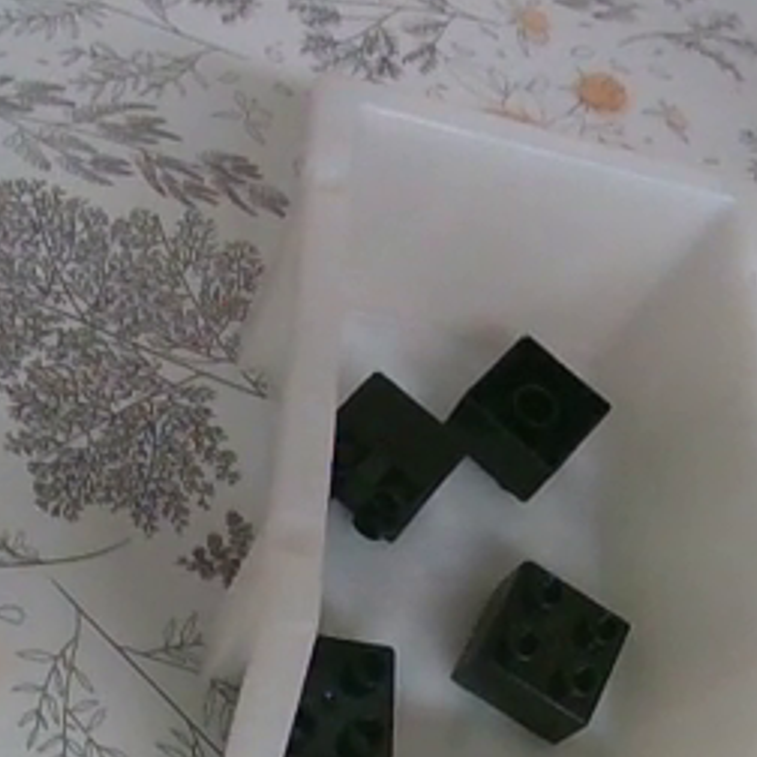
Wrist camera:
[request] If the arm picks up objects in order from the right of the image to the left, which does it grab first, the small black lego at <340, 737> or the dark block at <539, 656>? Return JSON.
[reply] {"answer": "the dark block"}
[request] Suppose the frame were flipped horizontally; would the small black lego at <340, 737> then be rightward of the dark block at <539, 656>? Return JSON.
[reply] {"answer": "yes"}
